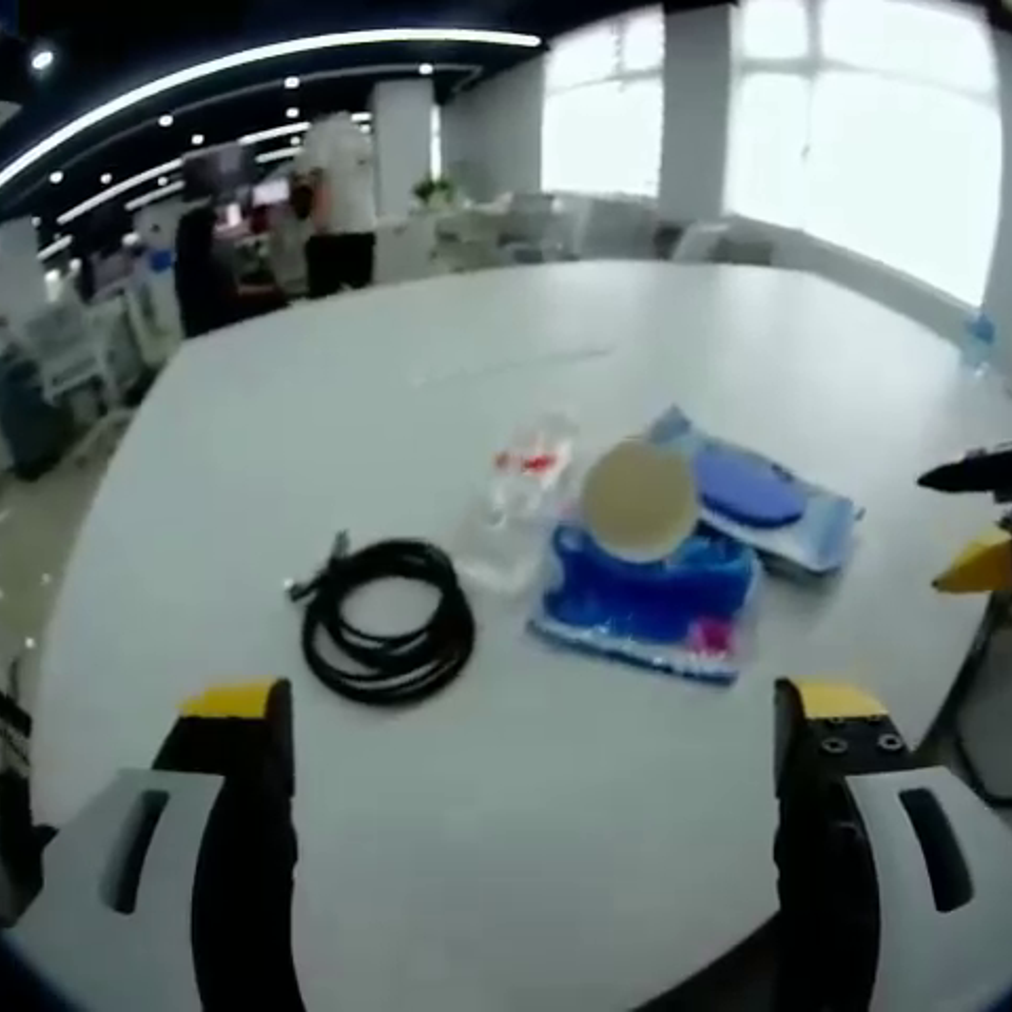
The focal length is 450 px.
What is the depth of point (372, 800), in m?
0.177
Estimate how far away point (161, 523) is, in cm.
32.3
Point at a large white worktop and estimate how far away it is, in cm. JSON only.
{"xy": [471, 802], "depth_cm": 18.1}
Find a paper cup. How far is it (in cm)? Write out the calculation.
Position in the image: (639, 498)
Edge pixels: (637, 437), (637, 559)
Apparent size = 559 - 437 = 122 px
Actual size ~ 7.5 cm
Distance from the camera = focal length * actual size / apparent size = 450 * 7.5 / 122 = 27.7 cm
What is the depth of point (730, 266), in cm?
134.1
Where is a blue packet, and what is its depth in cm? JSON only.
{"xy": [650, 601], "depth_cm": 25.8}
